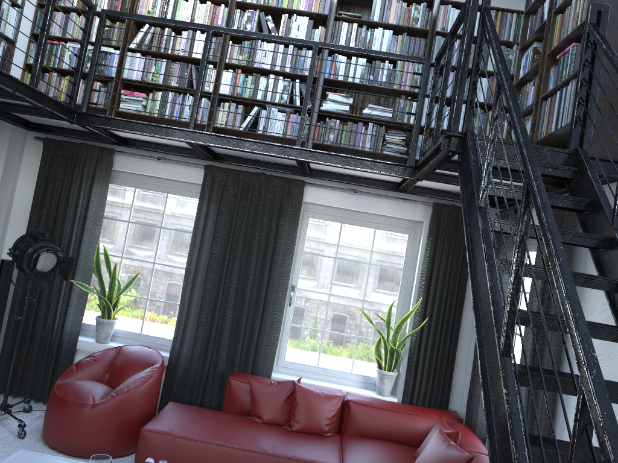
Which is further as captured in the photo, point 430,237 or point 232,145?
point 430,237

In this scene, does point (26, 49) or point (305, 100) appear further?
point (26, 49)

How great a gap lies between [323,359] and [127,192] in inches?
96.4

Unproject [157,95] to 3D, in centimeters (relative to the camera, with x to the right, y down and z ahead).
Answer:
(-136, -103, 480)

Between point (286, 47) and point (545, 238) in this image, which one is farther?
point (286, 47)

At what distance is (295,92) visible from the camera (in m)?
4.73

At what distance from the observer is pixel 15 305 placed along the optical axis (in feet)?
15.9

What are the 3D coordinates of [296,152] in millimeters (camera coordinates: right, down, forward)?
(-93, -436, 4026)

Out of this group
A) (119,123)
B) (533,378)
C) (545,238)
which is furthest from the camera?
(119,123)

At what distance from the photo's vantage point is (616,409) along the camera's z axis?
8.26 feet

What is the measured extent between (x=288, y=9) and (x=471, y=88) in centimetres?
246

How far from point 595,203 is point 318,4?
320cm

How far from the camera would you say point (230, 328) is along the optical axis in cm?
478

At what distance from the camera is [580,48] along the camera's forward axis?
3043mm

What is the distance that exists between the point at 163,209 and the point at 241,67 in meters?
1.52

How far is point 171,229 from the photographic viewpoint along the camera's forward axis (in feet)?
16.7

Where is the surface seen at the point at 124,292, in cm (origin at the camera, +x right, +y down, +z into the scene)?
(-175, 79, 508)

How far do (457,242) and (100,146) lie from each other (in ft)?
11.2

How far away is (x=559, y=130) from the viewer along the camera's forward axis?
3044mm

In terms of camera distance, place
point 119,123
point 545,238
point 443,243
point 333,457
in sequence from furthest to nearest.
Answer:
1. point 443,243
2. point 119,123
3. point 333,457
4. point 545,238

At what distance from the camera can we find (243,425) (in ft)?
13.3

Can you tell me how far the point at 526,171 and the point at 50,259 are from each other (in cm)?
382

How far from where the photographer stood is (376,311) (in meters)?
4.96
